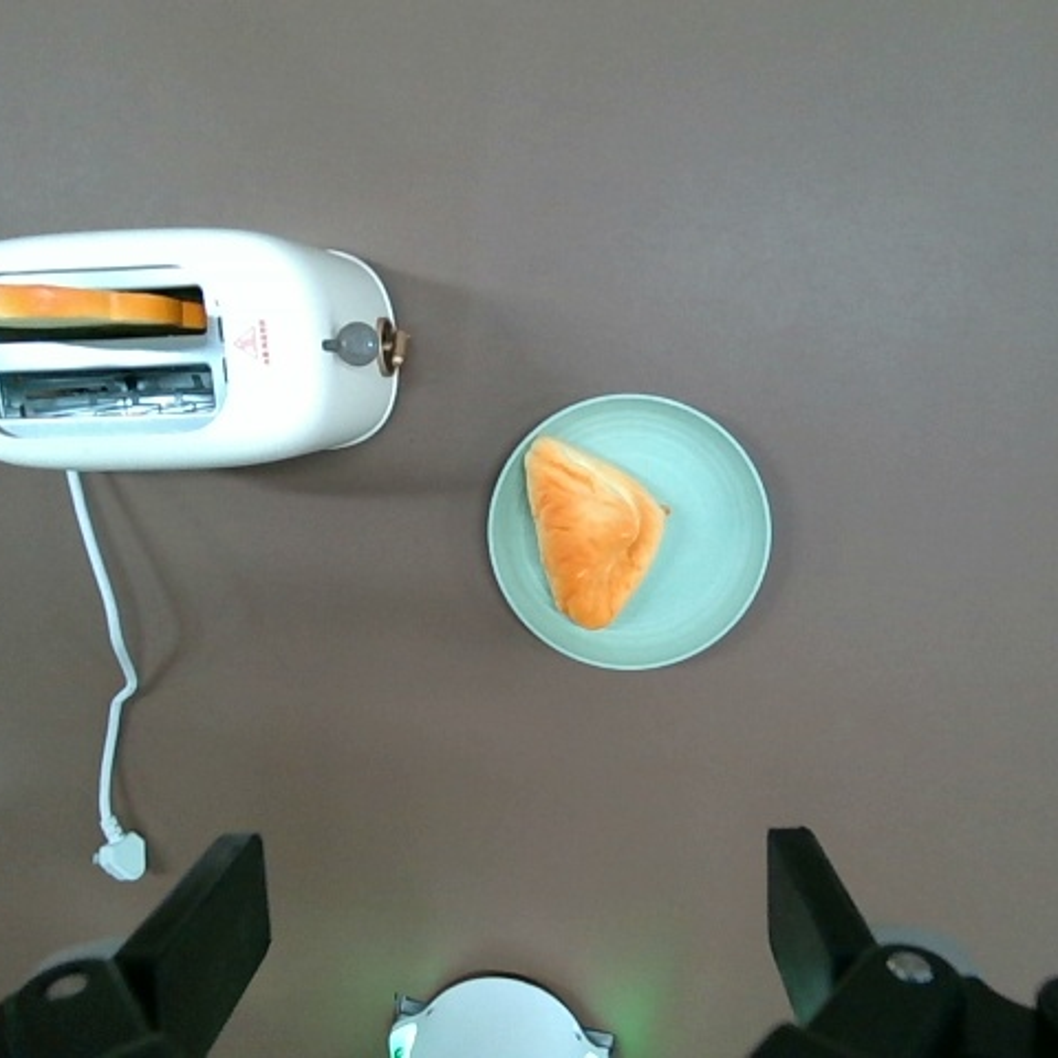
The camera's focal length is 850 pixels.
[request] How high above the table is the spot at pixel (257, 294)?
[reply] Its height is 6.3 inches.
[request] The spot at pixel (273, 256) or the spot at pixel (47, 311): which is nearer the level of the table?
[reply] It's the spot at pixel (273, 256).
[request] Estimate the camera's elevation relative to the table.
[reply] The camera is at 24.2 inches.
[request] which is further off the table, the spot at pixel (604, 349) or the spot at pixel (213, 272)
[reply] It's the spot at pixel (213, 272).
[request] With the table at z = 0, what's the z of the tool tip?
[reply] I'd estimate 18.6 inches.
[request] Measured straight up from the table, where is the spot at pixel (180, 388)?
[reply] Its height is 5.8 inches.
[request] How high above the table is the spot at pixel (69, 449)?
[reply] It's 6.3 inches up.
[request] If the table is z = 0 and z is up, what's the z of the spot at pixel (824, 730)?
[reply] It's 0.0 inches up.
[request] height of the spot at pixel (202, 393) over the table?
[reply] It's 5.9 inches up.
